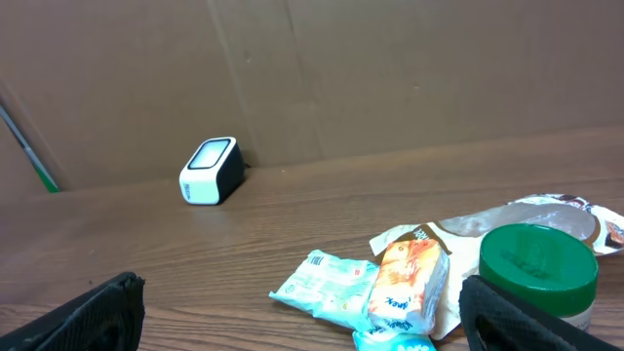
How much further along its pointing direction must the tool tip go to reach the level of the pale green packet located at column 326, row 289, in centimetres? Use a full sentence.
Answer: The approach depth from the fingertips to the pale green packet located at column 326, row 289 is about 16.2 cm.
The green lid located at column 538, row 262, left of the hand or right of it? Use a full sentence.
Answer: Relative to the gripper, the green lid located at column 538, row 262 is on the right.
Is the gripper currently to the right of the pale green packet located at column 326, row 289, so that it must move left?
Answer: no
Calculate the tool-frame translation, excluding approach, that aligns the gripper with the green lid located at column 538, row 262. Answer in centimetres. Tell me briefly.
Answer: Move the gripper 15.0 cm right and 6.7 cm down.
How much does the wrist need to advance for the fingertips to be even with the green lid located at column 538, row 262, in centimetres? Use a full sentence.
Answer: Measured along the approach axis, the fingertips are short of the green lid located at column 538, row 262 by 9.2 cm.
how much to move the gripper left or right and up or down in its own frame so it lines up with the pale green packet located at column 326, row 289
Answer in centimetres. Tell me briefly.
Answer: It's 1.5 cm right and 15.9 cm down.
